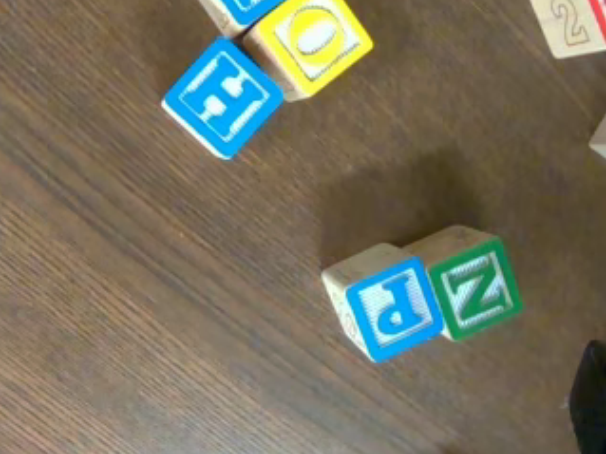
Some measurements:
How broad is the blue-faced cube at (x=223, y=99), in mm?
Around 30 mm, I'd say.
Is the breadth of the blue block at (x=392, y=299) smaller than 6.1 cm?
yes
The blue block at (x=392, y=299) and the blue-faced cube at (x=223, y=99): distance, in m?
Looks like 0.09 m.
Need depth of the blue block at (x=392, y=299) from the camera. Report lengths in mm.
Estimated at 217 mm.
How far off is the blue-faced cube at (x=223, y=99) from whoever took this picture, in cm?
It's 20 cm away.
